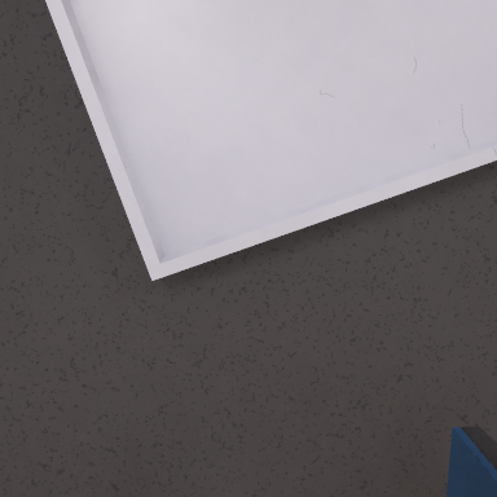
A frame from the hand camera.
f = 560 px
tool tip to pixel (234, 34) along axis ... 8.8 cm
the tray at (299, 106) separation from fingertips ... 11.9 cm
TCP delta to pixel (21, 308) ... left by 7.1 cm, up by 0.7 cm, forward by 8.7 cm
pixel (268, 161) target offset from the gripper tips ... right by 1.5 cm, up by 5.8 cm, forward by 8.7 cm
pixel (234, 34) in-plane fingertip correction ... right by 0.4 cm, up by 9.9 cm
